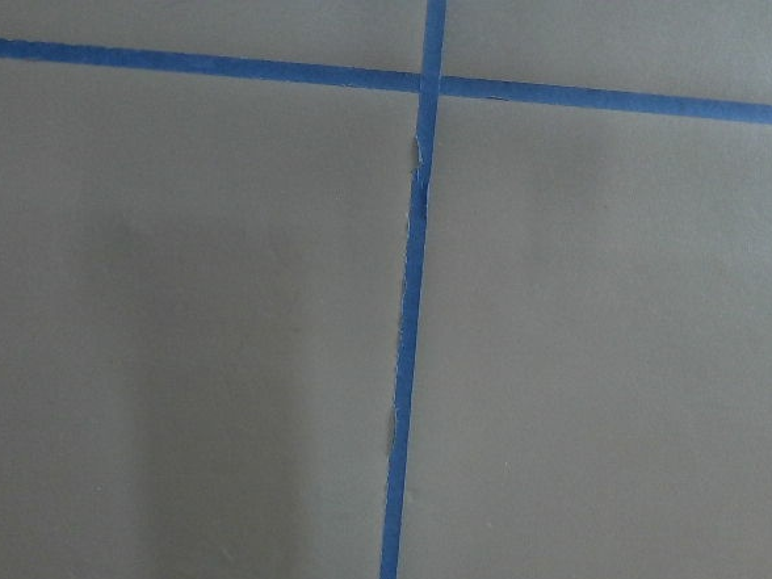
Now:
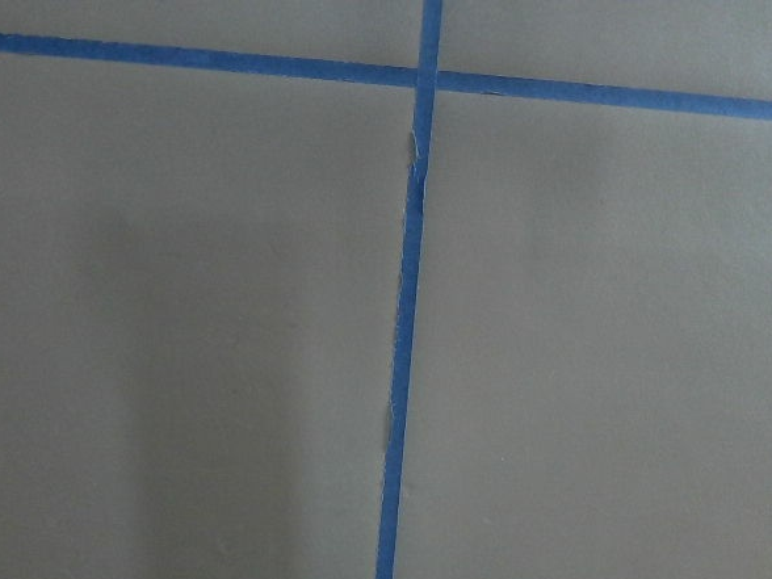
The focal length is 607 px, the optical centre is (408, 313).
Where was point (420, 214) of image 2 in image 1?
[424, 219]
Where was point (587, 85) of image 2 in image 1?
[590, 90]
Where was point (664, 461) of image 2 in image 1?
[668, 465]
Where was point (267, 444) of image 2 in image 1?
[270, 448]
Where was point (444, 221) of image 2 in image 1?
[447, 225]
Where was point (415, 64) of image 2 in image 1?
[418, 70]
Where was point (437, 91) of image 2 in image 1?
[441, 96]
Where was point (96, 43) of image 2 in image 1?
[100, 49]
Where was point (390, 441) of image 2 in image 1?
[394, 446]
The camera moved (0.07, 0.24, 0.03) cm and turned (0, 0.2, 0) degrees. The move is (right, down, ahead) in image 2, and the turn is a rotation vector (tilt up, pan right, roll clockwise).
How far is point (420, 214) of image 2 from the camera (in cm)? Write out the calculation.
Match in image 1: (424, 219)
Lens distortion: small
With the camera's turn undone = (424, 219) rotated by (0, -0.2, 0) degrees = (422, 219)
Shift in y = 219 - 214 = 5 px, too small to triangulate
Estimated depth ≈ 33.0 cm
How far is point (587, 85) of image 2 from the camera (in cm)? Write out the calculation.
Match in image 1: (590, 90)
Lens distortion: small
With the camera's turn undone = (590, 90) rotated by (0, -0.2, 0) degrees = (588, 90)
Shift in y = 90 - 85 = 5 px, too small to triangulate
Estimated depth ≈ 32.4 cm
